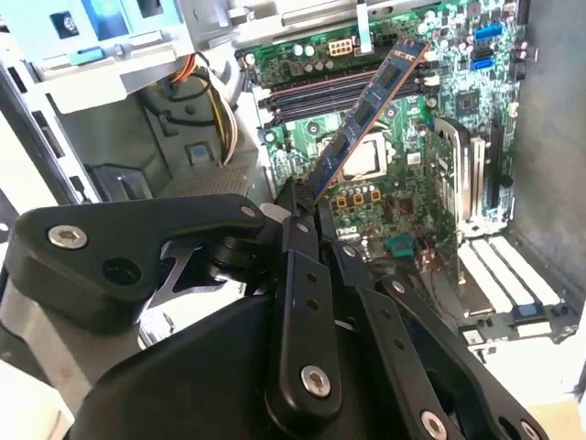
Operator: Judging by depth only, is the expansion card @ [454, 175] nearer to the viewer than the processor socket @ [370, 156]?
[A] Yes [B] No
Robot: [A] Yes
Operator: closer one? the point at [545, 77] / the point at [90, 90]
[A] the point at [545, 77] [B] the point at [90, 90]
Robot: [B] the point at [90, 90]
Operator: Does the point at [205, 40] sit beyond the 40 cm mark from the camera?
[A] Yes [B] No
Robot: [B] No
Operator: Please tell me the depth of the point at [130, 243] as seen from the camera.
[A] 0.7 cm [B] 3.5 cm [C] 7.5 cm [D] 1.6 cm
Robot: [C] 7.5 cm
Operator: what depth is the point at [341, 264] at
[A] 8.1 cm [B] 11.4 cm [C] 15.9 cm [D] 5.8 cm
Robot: [B] 11.4 cm
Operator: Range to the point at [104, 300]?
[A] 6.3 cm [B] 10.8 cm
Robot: [A] 6.3 cm
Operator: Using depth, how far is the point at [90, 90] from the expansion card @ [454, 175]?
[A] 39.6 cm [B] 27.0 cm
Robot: [B] 27.0 cm
